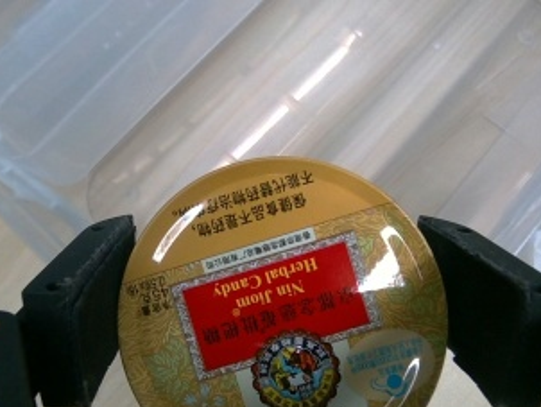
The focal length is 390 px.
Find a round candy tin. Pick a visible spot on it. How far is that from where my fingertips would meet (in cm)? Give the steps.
Where the fingertips would meet: pixel (273, 241), depth: about 11.4 cm
Round candy tin: pixel (283, 323), depth: about 7.5 cm
Forward = object depth - fingertip depth = 7.5 - 11.4 = -3.9 cm
Right of the fingertips: about -0.1 cm
Down from the fingertips: about 1.3 cm
Distance = sqrt(forward^2 + right^2 + down^2) = sqrt((-3.9)^2 + (-0.1)^2 + 1.3^2) = 4.1 cm
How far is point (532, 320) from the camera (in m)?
0.07
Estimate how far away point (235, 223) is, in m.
0.08
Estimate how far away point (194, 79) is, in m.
0.26
